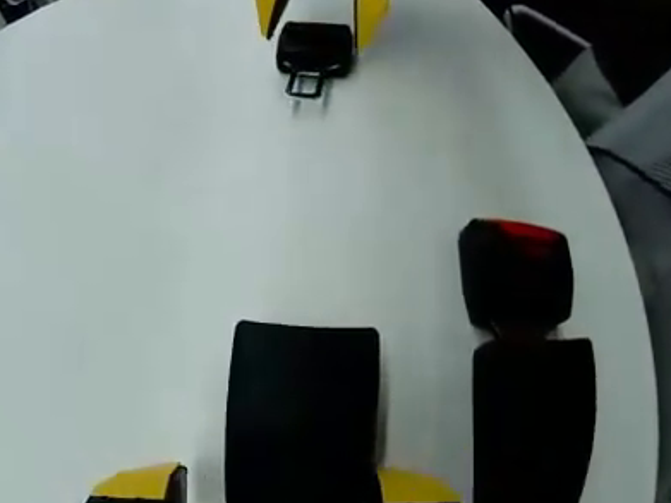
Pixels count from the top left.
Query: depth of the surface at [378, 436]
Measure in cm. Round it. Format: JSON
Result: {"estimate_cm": 13}
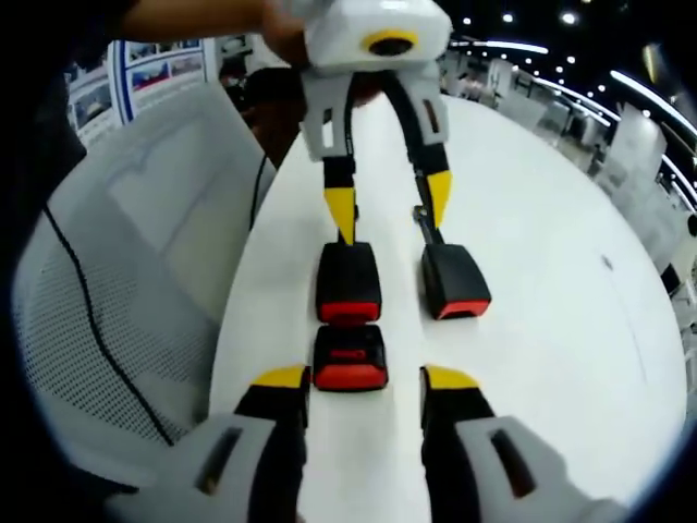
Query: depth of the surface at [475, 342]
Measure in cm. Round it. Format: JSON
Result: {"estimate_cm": 17}
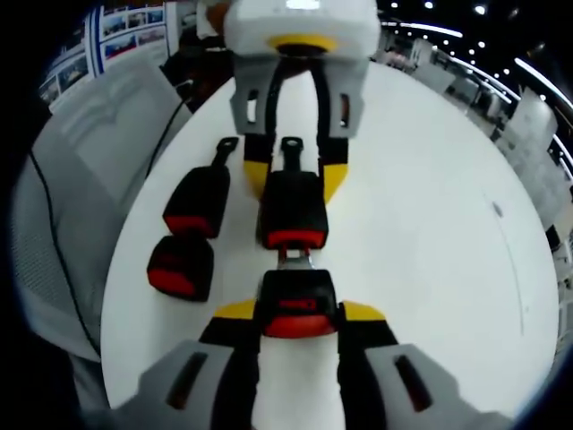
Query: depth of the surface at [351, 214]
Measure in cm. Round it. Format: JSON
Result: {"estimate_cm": 18}
